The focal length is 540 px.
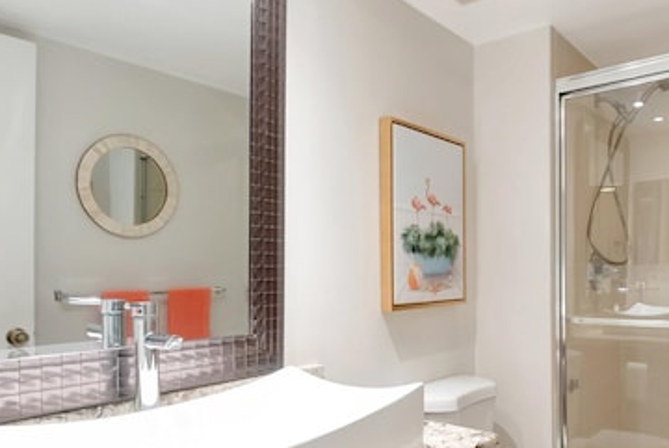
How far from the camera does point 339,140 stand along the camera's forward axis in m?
1.75

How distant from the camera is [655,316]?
1.97m

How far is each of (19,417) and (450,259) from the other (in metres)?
1.45

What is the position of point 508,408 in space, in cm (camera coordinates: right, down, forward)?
(73, 78, 213)

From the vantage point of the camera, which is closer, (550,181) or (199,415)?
(199,415)

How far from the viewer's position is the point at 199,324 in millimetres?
1396

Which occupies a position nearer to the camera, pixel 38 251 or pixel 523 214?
pixel 38 251

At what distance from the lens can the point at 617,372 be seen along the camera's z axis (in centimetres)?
220

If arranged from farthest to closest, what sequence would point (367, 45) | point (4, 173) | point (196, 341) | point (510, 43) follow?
point (510, 43), point (367, 45), point (196, 341), point (4, 173)

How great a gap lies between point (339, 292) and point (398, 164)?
502 millimetres

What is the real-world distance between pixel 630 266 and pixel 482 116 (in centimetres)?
91

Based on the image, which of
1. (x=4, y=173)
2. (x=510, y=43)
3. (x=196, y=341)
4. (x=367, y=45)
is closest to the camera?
(x=4, y=173)

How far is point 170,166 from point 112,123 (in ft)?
0.48

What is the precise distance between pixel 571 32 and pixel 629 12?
25 cm

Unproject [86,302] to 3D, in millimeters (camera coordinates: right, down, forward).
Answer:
(-494, 167, 1223)

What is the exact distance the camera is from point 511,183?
86.9 inches

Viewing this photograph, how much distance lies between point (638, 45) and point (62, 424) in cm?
249

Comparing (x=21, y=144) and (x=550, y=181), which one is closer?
(x=21, y=144)

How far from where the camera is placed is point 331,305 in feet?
5.55

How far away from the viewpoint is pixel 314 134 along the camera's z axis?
168 centimetres

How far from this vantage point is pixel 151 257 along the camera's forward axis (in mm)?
1353

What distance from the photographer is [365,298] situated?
180cm

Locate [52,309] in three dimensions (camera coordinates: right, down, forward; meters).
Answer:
(-0.54, 0.18, 1.20)
